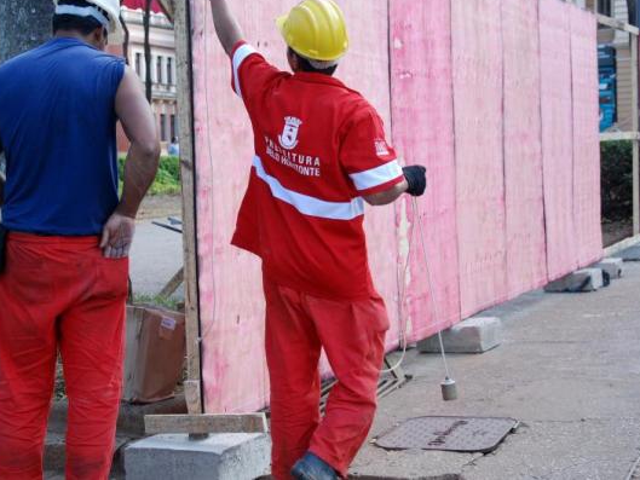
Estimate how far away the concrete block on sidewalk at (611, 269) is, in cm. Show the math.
Endpoints: (594, 264), (623, 264)
True span ≈ 26.3 cm
Span in the image = 623 - 594 = 29 px
Focal length ≈ 1200 px
Distance from the camera = focal length * true span / span in the image = 1200 * 26.3 / 29 = 1088.3 cm
